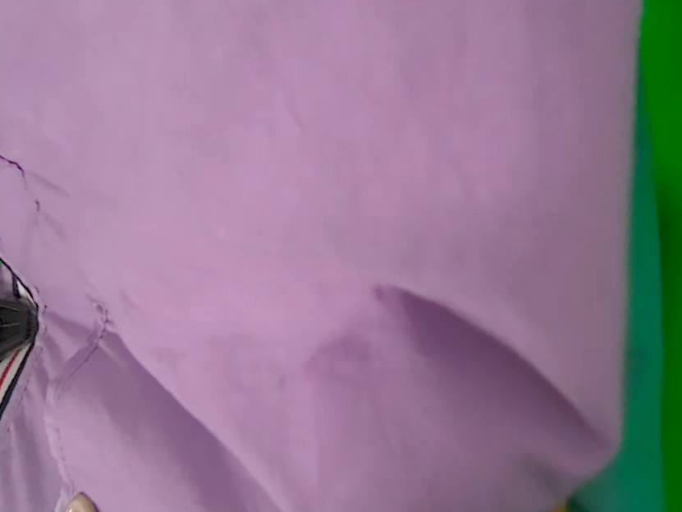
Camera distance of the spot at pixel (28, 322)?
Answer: The spot at pixel (28, 322) sits about 22.7cm away.
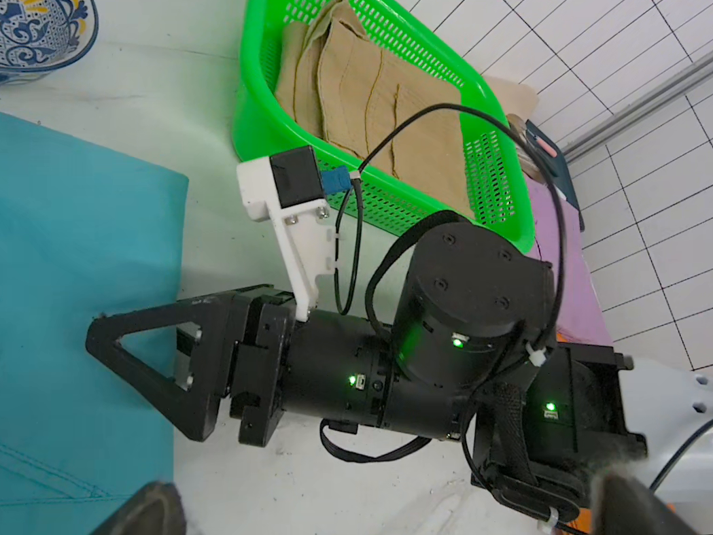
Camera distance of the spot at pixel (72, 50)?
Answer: The spot at pixel (72, 50) sits about 29.8cm away.
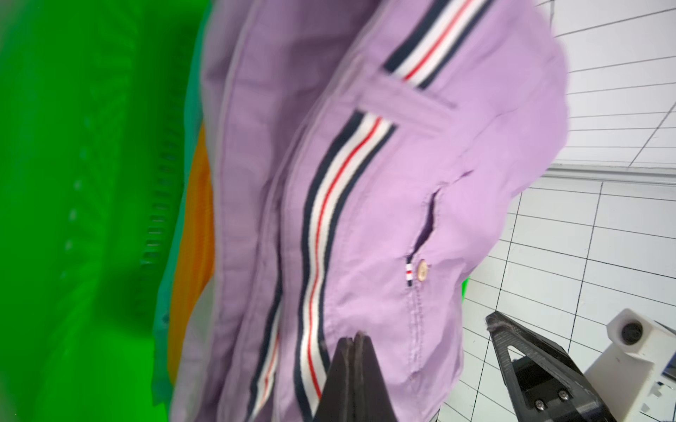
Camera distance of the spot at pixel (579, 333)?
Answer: The spot at pixel (579, 333) sits about 60.6cm away.
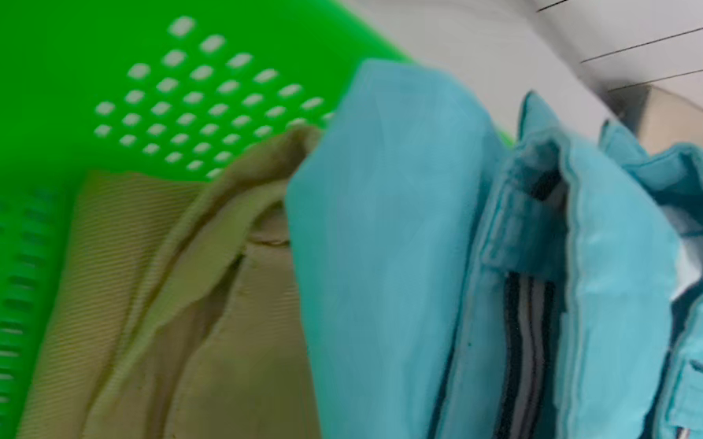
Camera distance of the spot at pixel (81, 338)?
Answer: The spot at pixel (81, 338) sits about 16.8cm away.
